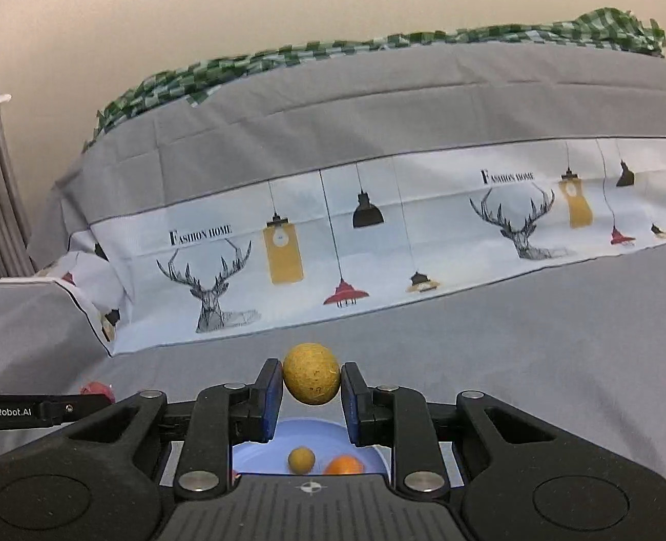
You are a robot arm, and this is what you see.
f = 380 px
Prompt: From this vantage point, how far off is point (517,429) in mm?
Response: Maybe 75 millimeters.

Prompt: From this vantage point, how far off is point (198,416) in mm?
Response: Maybe 80 millimeters.

Prompt: From this vantage point, how far off is point (117,96) in mm?
Response: Maybe 799 millimeters.

Prompt: From this vantage point, how far off is point (47,457) in mm?
Response: Maybe 49 millimeters.

Prompt: From this vantage point, how far off is point (28,349) in mm?
Response: Maybe 420 millimeters.

Prompt: From this vantage point, how far off is point (329,376) in mm?
Response: Maybe 136 millimeters.

Prompt: Say the depth of point (467,208). (in mm)
Response: 694 millimeters from the camera.

